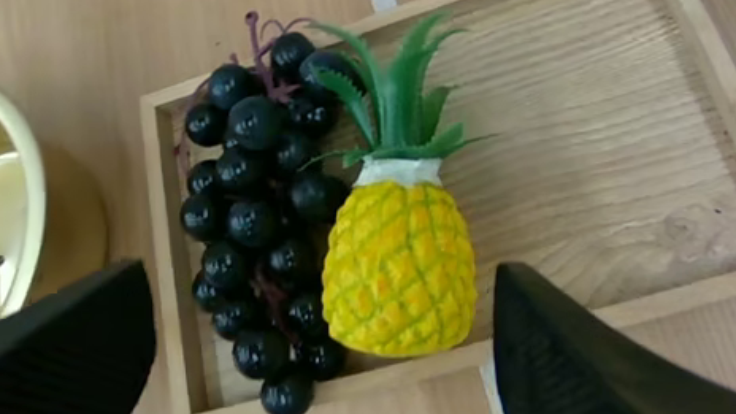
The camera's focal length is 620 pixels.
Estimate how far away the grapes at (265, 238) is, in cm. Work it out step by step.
Real size ≈ 13.8 cm
Edges: (257, 379), (277, 39)
Size in the image = √((277 − 257)² + (379 − 39)²) = 341 px
Distance from the camera = focal length × real size ÷ size in the image = 620 × 13.8 ÷ 341 = 25.1 cm
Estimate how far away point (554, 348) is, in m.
0.083
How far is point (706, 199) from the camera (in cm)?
24.5
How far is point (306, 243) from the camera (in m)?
0.247
